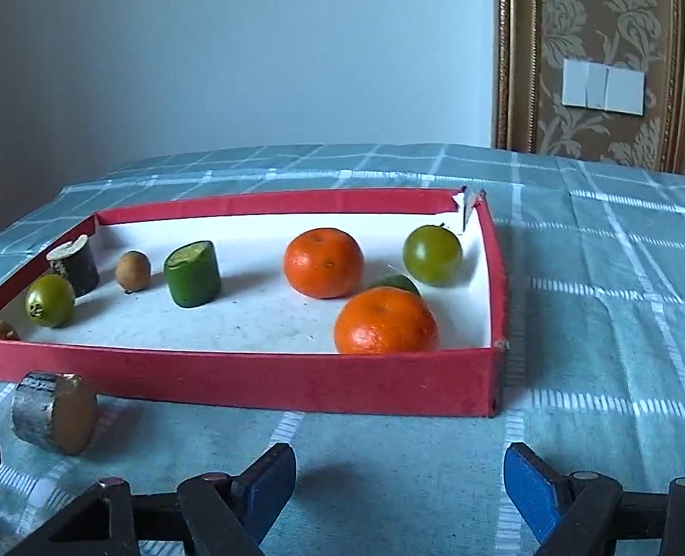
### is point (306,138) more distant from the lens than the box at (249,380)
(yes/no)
yes

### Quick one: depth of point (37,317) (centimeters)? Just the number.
25.3

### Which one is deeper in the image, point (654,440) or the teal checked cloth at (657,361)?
teal checked cloth at (657,361)

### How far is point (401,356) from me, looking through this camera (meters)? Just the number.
0.167

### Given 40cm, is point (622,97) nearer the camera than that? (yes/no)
no

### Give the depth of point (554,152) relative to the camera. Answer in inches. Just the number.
31.2

